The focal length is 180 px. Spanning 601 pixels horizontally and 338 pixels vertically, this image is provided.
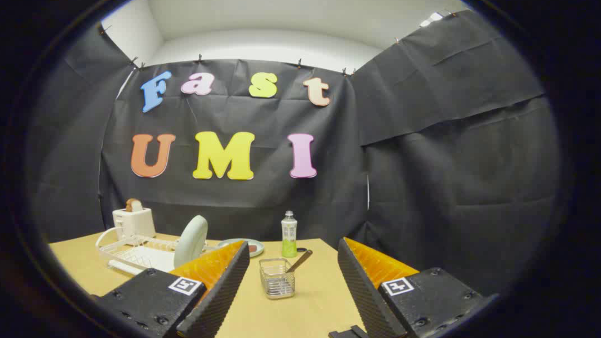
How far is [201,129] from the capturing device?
93.8cm

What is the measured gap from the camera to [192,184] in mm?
874

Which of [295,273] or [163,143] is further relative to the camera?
[163,143]

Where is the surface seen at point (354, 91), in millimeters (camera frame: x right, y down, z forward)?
(441, -718, 1285)

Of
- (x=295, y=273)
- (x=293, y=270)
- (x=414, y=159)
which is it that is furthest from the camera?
(x=414, y=159)

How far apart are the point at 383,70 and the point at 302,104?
2.124 ft

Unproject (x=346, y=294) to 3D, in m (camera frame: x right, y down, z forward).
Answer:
(0.119, 0.363, 0.331)

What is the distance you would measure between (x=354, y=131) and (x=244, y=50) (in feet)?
3.97

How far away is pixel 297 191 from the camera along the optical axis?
3.447 feet

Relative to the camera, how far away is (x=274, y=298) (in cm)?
31.8

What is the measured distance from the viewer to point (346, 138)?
118.4cm

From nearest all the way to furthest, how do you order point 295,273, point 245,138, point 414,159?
point 295,273
point 414,159
point 245,138

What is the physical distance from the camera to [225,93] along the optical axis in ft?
3.35

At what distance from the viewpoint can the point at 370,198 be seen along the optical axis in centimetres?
110.6

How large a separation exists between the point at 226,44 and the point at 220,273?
1815 mm

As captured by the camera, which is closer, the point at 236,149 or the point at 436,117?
the point at 436,117

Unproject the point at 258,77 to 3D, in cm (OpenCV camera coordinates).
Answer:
(-30.1, -76.0, 111.1)

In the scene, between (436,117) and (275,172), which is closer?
(436,117)

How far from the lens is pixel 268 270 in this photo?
0.40 m

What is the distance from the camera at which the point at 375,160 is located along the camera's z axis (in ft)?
3.57

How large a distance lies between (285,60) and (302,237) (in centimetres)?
152.3

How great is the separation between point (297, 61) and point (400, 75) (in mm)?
858

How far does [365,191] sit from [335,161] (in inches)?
12.09
